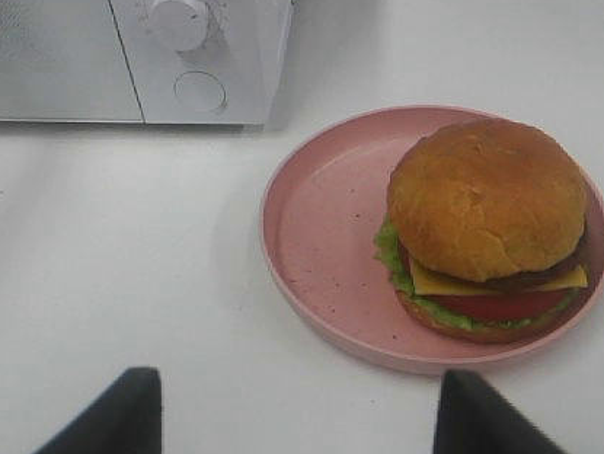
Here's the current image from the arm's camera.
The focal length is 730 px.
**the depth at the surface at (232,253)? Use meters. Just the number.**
0.460

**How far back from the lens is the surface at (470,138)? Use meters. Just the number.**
0.380

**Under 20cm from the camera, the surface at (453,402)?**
Yes

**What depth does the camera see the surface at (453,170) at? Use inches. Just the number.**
14.6

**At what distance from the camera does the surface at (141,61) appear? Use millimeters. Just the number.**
480

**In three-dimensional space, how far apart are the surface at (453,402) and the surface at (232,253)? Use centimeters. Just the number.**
34.9

